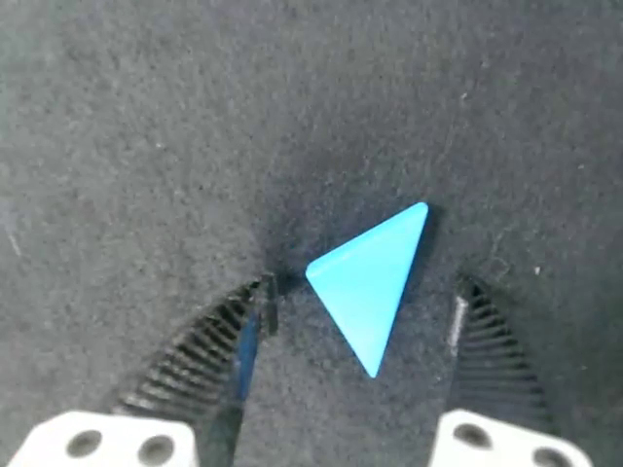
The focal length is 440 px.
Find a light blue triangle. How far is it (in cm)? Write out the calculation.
Pixel: (372, 280)
Endpoints: (312, 261), (403, 291)
Span in pixels = sqrt((403 - 312)^2 + (291 - 261)^2) = 96 px
Real span ≈ 2.4 cm
Depth = focal length * real span / span in pixels = 440 * 2.4 / 96 = 11.0 cm
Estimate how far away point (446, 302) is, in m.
0.116
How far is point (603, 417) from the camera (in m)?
0.120
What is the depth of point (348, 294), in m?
0.112
